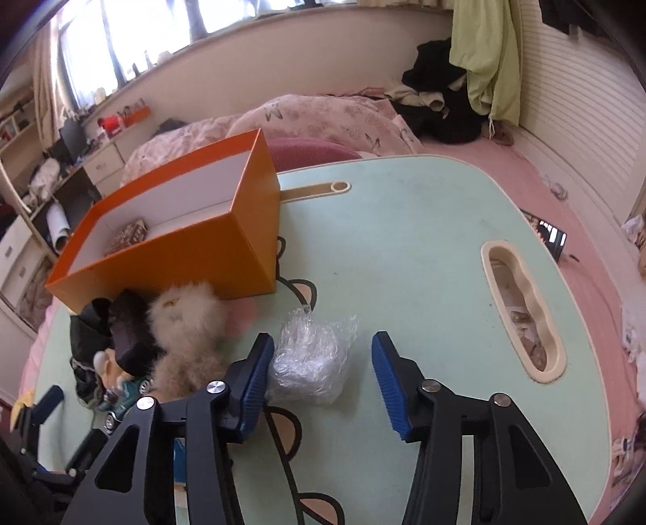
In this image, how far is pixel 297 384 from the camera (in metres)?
0.106

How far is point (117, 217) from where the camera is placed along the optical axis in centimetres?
22.8

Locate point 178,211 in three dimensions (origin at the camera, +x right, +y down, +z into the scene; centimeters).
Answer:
(-16.3, -7.2, 24.3)

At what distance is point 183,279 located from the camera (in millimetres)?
142

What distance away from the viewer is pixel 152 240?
11.4cm

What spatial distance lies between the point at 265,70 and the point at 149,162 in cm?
74.5

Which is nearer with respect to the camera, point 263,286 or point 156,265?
point 156,265

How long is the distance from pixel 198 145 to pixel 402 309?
89.9 cm

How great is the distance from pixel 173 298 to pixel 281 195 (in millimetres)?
146

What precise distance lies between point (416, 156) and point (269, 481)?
320 mm

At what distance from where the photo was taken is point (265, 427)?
0.371 ft

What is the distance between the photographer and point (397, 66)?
2.981 ft

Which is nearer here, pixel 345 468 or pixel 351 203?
pixel 345 468

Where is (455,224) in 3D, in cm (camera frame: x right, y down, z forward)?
(10.7, -4.1, 17.8)

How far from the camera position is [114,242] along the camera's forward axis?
0.223m

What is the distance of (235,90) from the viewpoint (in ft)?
3.336

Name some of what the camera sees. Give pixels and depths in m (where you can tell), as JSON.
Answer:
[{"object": "pen groove", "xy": [319, 188], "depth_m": 0.235}, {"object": "fur pompom", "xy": [189, 323], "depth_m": 0.131}, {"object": "phone", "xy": [551, 238]}, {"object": "crumpled clear plastic wad", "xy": [311, 363]}, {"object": "long slot tray", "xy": [520, 315], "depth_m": 0.139}, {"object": "small patterned box", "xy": [128, 236], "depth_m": 0.222}]

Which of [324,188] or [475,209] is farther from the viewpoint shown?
[324,188]
